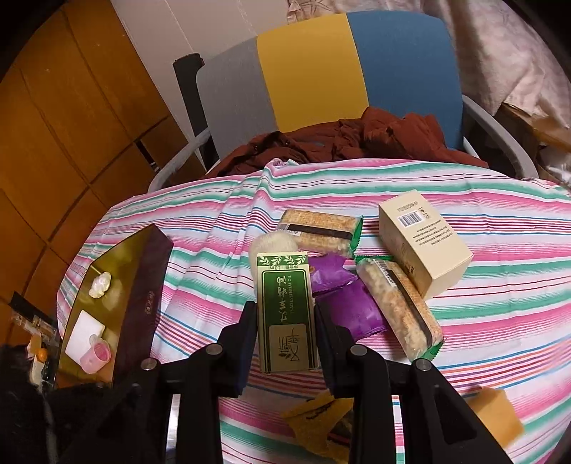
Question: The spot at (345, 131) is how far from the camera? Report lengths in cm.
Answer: 56.3 cm

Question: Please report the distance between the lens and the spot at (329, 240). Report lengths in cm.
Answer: 23.5 cm

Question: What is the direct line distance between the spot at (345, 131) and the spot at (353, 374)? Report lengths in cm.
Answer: 65.1 cm

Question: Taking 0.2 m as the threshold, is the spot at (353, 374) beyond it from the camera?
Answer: No

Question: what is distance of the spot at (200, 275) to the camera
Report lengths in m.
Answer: 0.272 m

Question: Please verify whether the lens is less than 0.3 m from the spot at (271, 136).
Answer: No

